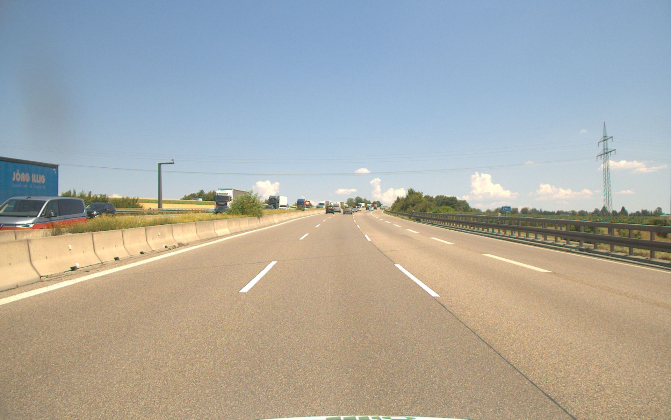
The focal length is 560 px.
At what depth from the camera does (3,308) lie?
837cm

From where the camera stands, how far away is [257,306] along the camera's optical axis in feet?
28.6

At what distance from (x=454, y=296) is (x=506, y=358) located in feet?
13.6

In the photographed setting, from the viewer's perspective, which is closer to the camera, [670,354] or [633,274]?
[670,354]

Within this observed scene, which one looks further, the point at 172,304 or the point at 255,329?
the point at 172,304

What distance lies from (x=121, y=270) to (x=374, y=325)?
8255 millimetres

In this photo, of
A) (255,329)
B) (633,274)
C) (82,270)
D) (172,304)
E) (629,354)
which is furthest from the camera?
(633,274)

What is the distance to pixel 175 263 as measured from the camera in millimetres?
15429

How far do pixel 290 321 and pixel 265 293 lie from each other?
2575mm

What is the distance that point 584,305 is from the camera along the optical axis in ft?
31.0

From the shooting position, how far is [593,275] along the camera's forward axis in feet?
45.0

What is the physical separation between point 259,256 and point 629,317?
1179 centimetres

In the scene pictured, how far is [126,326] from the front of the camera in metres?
7.27

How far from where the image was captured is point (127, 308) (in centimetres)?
853

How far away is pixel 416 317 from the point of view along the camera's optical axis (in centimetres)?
805

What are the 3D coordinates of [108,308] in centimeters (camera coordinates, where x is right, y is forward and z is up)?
(-350, 849, -146)

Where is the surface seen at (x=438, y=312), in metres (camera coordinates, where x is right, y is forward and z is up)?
(1.47, 8.56, -1.52)

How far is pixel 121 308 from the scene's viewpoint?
849 centimetres

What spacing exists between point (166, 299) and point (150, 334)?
2.49 metres

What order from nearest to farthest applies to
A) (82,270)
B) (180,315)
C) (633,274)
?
(180,315)
(82,270)
(633,274)

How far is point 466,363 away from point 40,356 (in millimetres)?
4372

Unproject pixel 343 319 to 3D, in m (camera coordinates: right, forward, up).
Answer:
(0.03, 7.85, -1.49)

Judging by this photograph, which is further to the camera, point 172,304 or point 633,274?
point 633,274
